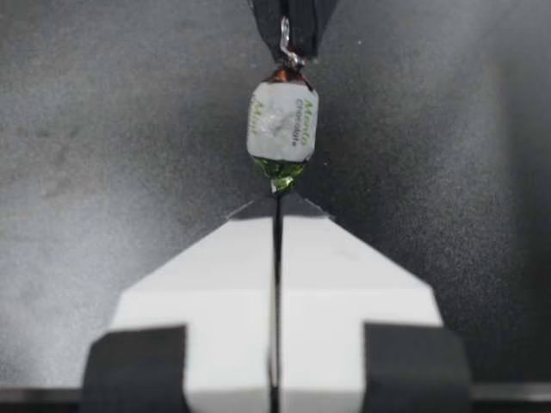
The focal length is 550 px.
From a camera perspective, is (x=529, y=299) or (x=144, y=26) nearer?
(x=529, y=299)

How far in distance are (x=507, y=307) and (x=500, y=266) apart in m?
0.027

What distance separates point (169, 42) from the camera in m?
0.436

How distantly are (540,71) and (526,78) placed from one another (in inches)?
0.46

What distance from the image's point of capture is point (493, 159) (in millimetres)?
381

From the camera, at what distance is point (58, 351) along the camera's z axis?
0.365 metres

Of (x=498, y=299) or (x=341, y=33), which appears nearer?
(x=498, y=299)

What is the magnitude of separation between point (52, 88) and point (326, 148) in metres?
0.222

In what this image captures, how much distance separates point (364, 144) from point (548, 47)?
15.7 cm

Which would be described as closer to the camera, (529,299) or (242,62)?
(529,299)

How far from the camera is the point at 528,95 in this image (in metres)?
0.394

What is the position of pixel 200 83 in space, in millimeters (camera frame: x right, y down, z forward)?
(-56, -102, 422)

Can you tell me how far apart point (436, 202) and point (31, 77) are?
1.075 ft

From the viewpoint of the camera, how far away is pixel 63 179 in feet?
1.335

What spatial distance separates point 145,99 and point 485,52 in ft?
0.851

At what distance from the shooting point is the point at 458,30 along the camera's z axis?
0.416m

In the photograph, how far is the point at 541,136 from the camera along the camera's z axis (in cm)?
38.3

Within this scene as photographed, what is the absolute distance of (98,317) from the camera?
14.59 inches

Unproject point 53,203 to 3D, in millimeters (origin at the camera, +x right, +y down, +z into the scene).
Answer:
(-160, -8, 401)

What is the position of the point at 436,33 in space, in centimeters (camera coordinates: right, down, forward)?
(12.4, -13.8, 41.6)

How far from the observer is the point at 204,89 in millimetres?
420
